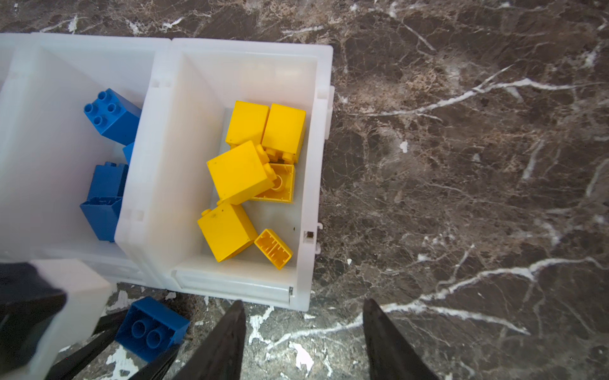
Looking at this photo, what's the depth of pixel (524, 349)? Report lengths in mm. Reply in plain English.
Pixel (524, 349) is at a depth of 180 mm.
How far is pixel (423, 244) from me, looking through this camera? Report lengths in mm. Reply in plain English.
Pixel (423, 244) has a depth from the camera of 199 mm.
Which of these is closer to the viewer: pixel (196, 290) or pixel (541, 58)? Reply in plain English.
Measured from the camera, the closer of pixel (196, 290) and pixel (541, 58) is pixel (196, 290).
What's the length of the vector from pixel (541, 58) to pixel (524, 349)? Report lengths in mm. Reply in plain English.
The Euclidean distance from pixel (541, 58) to pixel (524, 349) measures 259 mm.
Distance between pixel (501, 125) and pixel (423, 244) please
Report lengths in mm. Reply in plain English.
The distance of pixel (501, 125) from pixel (423, 244) is about 136 mm.
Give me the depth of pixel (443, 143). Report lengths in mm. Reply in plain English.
In this image, the depth of pixel (443, 143) is roughly 211 mm.
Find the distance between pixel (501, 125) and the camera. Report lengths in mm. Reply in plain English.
Pixel (501, 125) has a depth from the camera of 209 mm.
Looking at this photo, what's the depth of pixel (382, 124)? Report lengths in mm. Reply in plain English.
In camera coordinates, pixel (382, 124) has a depth of 219 mm.
